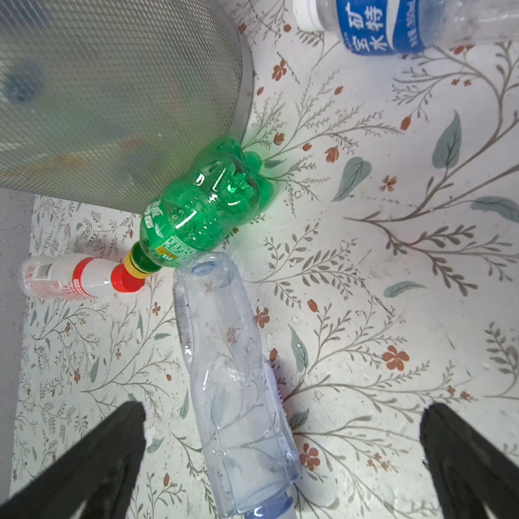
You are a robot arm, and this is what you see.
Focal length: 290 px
**From the gripper's fingertips, is the green bottle at pixel (214, 199) farther than 3 inches away in a straight line? (Y/N)**
Y.

**Are the jaws located right of the blue-labelled bottle at pixel (379, 26) in this frame? (Y/N)**
N.

